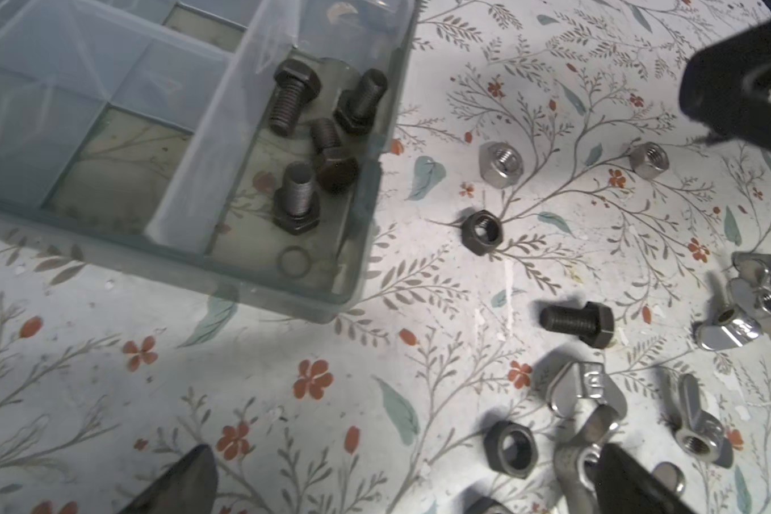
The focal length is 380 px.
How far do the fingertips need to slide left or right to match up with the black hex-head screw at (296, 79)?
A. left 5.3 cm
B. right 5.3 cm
A
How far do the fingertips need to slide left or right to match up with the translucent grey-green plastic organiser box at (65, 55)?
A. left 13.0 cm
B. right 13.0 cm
A
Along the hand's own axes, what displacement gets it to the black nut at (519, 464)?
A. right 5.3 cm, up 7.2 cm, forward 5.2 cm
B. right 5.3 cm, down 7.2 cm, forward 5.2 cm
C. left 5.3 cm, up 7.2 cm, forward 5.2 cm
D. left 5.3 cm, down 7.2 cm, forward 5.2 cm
B
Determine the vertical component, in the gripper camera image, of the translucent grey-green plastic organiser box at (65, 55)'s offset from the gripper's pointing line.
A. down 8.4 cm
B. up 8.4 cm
B
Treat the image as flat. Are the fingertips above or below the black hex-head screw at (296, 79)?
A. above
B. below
B
